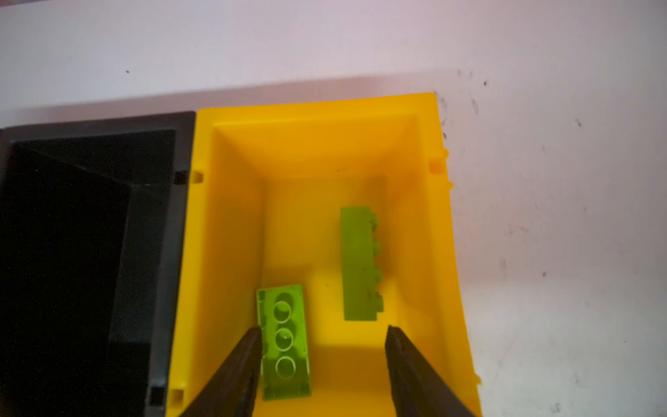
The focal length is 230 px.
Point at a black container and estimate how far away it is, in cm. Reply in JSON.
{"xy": [93, 180], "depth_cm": 17.3}
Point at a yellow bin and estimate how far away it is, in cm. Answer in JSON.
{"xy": [286, 162], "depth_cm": 15.7}
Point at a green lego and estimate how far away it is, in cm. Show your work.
Pixel: (362, 275)
Opposite edges: (341, 264), (374, 263)
Apparent size = sqrt((374 - 341)^2 + (264 - 263)^2) = 33 px
Physical size: about 1.9 cm
Depth = focal length * physical size / apparent size = 230 * 1.9 / 33 = 13.2 cm
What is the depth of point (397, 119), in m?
0.112
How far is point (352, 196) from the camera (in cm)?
18.0
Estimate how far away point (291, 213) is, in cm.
18.2
